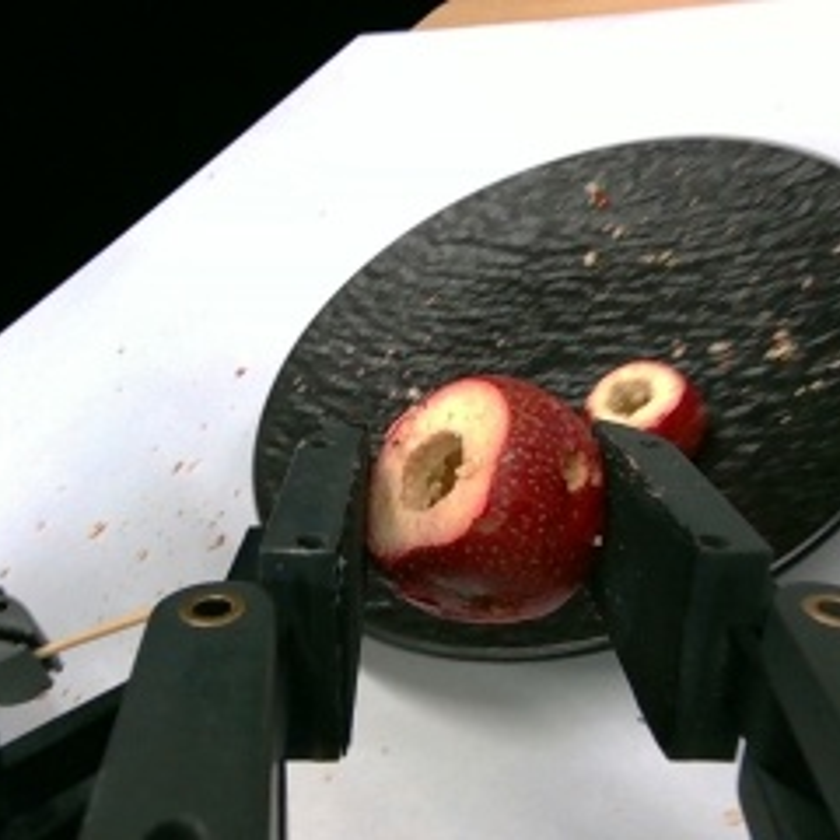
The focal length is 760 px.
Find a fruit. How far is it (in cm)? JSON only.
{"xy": [484, 477], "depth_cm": 8.8}
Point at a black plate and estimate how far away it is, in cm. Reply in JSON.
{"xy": [701, 253], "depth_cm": 24.7}
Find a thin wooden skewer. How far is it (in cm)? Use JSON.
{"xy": [113, 624], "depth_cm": 26.2}
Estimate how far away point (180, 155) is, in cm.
67.2
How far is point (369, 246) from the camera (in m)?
0.372
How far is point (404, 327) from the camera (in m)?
0.291
